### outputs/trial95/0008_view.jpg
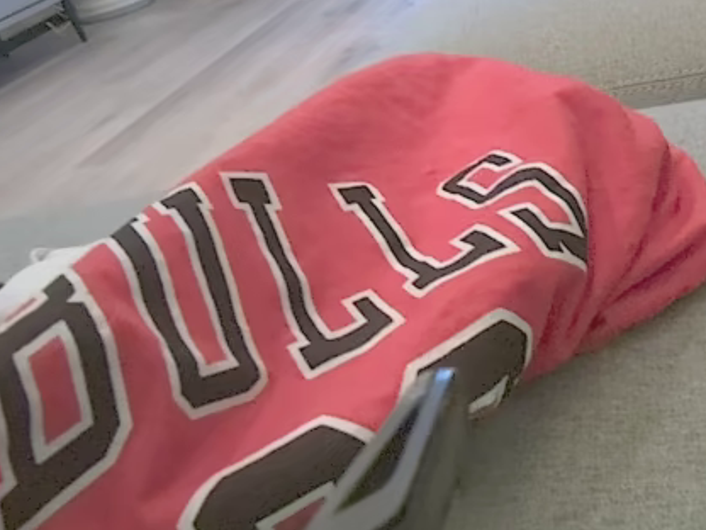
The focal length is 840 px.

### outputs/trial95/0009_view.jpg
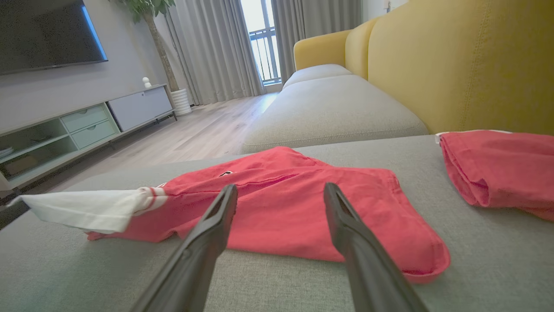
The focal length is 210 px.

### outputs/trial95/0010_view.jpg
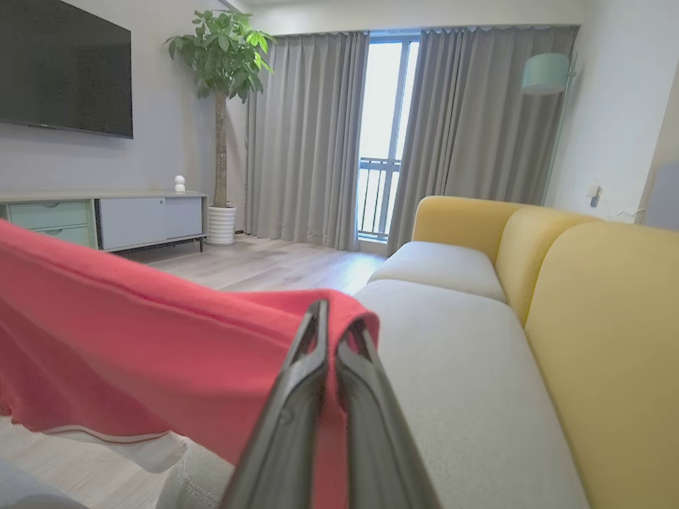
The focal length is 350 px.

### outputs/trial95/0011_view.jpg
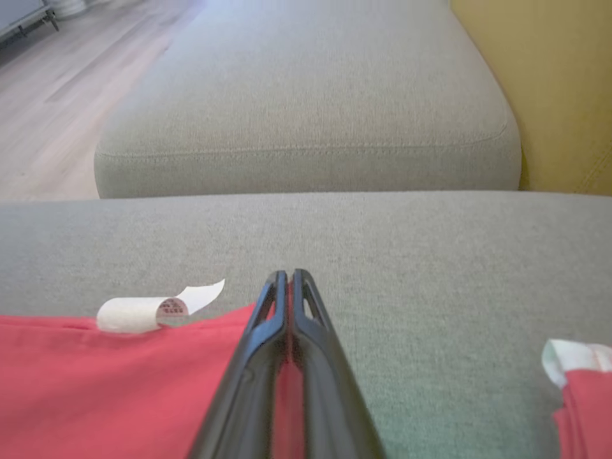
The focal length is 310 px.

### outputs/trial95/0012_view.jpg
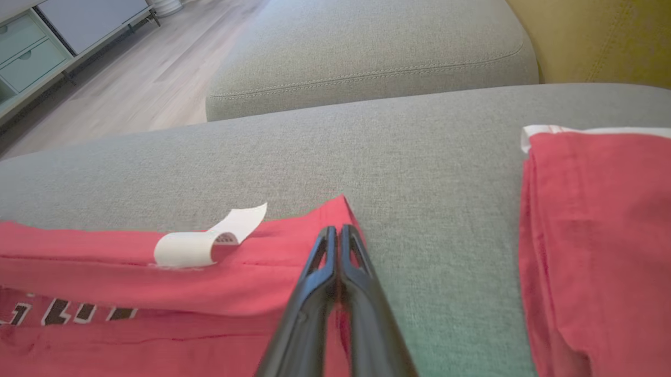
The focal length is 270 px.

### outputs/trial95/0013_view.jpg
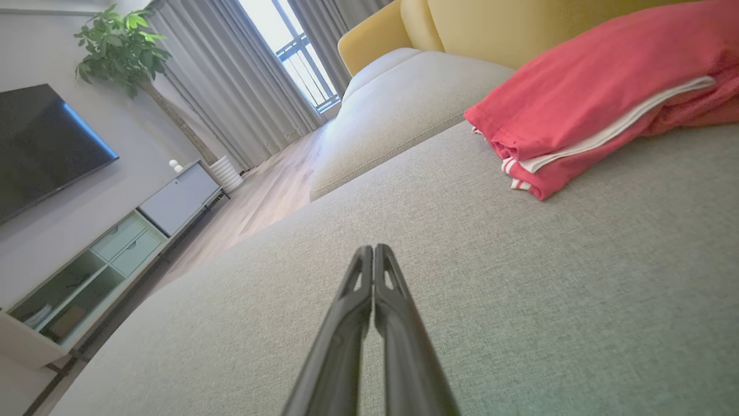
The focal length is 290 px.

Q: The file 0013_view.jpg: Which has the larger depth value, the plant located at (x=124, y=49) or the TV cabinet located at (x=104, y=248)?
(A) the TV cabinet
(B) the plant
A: (B) the plant
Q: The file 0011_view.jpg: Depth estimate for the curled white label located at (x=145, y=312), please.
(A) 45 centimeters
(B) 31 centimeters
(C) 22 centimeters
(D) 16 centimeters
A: (D) 16 centimeters
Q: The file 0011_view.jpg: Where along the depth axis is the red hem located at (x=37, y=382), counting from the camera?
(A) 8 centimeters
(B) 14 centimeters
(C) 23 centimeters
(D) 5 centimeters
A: (B) 14 centimeters
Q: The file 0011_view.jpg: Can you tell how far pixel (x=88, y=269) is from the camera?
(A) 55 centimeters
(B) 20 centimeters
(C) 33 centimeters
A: (B) 20 centimeters
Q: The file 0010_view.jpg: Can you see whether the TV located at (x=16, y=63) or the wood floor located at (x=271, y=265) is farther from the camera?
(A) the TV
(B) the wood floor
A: (B) the wood floor
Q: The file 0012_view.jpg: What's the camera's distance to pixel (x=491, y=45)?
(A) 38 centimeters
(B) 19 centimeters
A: (A) 38 centimeters
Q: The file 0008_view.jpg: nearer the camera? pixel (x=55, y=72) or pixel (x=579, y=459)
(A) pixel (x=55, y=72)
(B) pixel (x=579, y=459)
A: (B) pixel (x=579, y=459)
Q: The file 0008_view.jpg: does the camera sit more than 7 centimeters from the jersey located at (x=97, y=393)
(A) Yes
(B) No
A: (A) Yes
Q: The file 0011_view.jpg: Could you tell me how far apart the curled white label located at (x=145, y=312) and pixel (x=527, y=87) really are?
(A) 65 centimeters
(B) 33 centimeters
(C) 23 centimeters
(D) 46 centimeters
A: (D) 46 centimeters
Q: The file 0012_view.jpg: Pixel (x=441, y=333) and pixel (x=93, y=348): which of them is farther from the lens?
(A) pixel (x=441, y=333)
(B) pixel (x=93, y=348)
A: (B) pixel (x=93, y=348)
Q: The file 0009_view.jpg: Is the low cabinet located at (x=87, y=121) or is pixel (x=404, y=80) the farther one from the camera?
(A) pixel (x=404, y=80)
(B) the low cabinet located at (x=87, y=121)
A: (B) the low cabinet located at (x=87, y=121)
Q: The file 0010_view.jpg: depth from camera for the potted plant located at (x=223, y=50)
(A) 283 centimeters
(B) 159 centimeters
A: (A) 283 centimeters
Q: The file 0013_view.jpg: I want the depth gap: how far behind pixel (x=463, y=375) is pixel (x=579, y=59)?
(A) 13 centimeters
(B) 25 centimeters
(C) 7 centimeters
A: (C) 7 centimeters
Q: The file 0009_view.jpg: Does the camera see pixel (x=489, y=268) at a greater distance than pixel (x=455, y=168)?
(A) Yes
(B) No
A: (B) No
